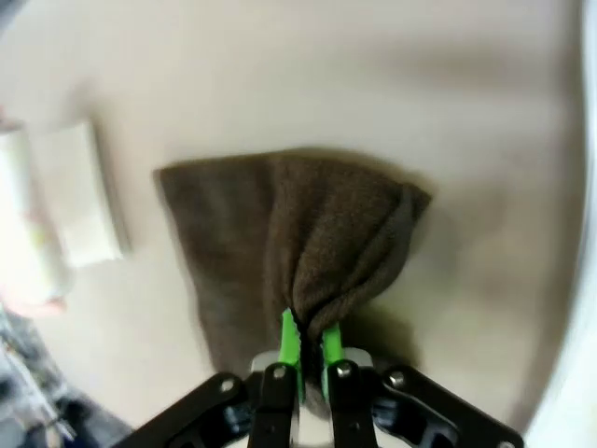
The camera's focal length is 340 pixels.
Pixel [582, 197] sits 0.108 m from the camera.
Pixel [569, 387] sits 0.131 m from the camera.
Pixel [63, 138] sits 0.202 m from the camera.
